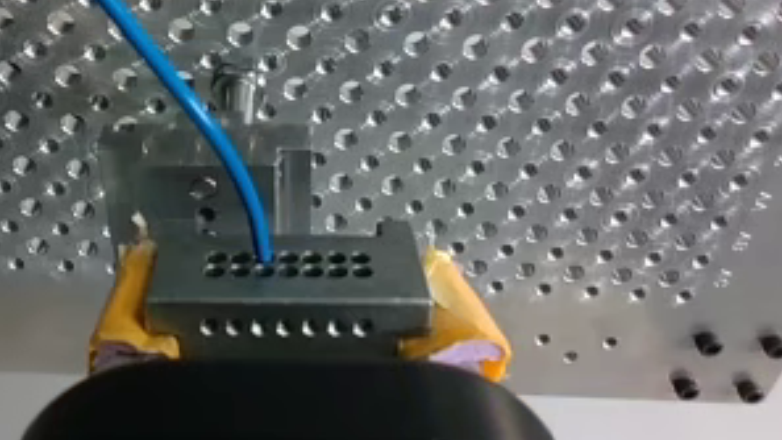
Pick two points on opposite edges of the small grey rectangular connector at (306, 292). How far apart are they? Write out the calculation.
Actual span ≈ 4.0 cm
Edges: (147, 302), (426, 286)
Span in the image = √((426 - 147)² + (302 - 286)²) = 279 px
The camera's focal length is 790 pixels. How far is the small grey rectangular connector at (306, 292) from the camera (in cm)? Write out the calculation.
Depth = focal length × actual span / span in the image = 790 × 4.0 / 279 = 11.3 cm
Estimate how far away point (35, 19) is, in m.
0.268
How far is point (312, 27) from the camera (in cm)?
26.9
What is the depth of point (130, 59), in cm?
27.6
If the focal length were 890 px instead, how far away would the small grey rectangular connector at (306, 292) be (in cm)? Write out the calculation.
Depth = focal length × actual span / span in the image = 890 × 4.0 / 279 = 12.8 cm
